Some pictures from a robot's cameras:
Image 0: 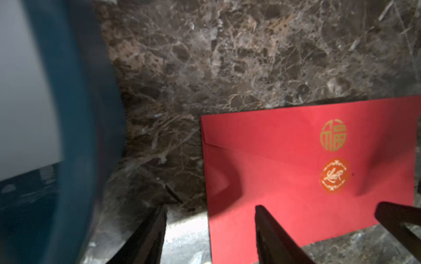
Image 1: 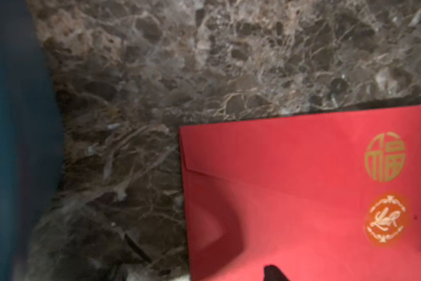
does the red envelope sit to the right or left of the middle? Right.
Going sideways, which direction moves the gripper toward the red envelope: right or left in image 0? Right.
